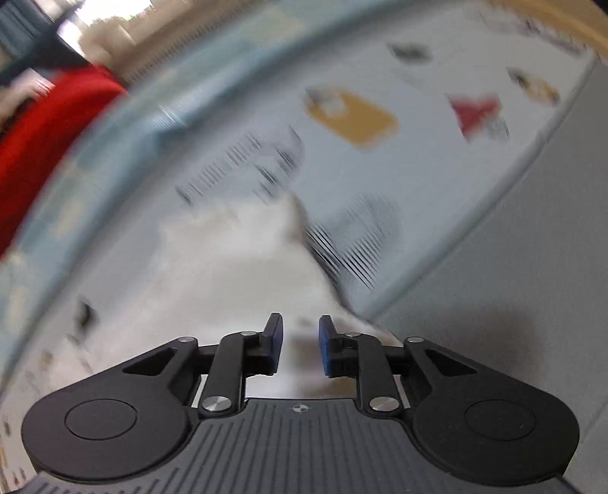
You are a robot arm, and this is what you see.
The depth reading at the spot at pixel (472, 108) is 0.242 meters.
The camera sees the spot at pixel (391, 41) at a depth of 0.343 meters.
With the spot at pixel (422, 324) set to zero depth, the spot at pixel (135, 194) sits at 0.211 meters.
